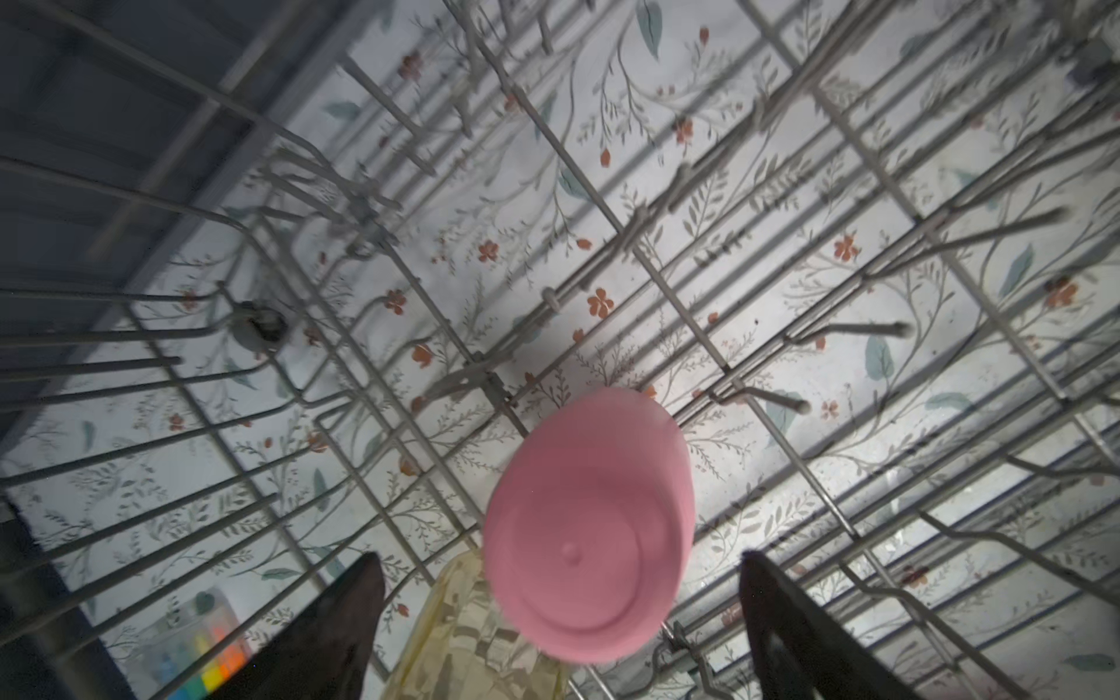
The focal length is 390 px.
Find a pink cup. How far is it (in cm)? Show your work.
Location: (592, 508)
Edges: (495, 491), (687, 555)
Apparent size = √((687 − 495)² + (555 − 491)²) = 202 px
Actual size ≈ 5.8 cm
Depth = focal length × actual size ÷ apparent size = 390 × 5.8 ÷ 202 = 11.2 cm
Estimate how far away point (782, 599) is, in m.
0.076
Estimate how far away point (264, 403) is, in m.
0.297
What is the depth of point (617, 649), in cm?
11.0
